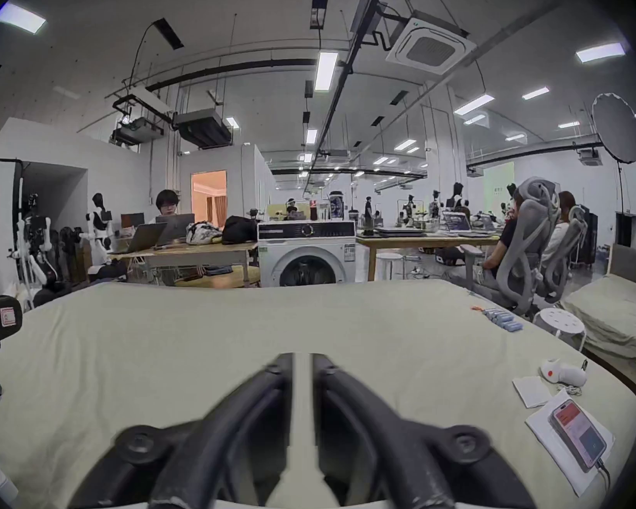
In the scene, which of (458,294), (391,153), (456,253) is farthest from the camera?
(391,153)

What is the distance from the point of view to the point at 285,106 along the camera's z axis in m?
6.949

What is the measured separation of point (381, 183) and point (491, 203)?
185.25 inches

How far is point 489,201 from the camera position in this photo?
12.645 ft

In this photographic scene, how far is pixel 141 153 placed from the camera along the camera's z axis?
4.389 meters

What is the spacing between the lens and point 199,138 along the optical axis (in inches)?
179.32

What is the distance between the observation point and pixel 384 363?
419mm

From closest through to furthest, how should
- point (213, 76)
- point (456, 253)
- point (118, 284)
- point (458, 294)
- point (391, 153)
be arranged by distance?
point (458, 294) → point (118, 284) → point (456, 253) → point (213, 76) → point (391, 153)

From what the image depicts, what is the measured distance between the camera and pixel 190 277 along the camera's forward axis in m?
1.626

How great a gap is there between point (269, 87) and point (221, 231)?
6.631 metres

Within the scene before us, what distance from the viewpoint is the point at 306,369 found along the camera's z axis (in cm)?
41.0

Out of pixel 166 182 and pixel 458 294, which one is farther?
pixel 166 182

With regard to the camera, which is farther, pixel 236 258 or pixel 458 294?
pixel 236 258

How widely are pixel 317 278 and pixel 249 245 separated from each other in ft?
1.540

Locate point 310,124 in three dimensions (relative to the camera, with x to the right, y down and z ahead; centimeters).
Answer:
(-22.9, -512.4, 770.2)

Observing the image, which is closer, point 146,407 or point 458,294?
point 146,407

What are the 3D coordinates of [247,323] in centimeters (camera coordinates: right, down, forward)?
(-20.9, 20.7, 61.3)

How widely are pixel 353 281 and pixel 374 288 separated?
42.4 cm

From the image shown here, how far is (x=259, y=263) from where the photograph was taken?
4.193ft

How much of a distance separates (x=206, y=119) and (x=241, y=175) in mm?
2001

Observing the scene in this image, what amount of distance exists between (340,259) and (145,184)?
616.9cm

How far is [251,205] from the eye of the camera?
600.4cm

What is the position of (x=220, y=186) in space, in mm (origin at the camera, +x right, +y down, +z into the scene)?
(-2912, -2071, 6034)
